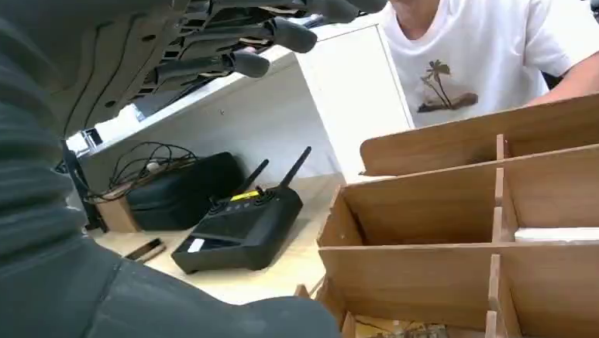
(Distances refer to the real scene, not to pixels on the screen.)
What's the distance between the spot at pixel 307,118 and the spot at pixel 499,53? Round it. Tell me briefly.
Looks like 42 centimetres.
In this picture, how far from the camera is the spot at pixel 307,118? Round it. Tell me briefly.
About 66 centimetres.
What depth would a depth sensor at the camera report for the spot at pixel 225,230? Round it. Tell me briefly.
Looks like 49 centimetres.
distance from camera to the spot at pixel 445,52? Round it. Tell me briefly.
Roughly 73 centimetres.
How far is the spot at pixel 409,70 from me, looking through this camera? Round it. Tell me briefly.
Approximately 79 centimetres.
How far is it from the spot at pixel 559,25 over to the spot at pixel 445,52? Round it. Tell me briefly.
About 20 centimetres.
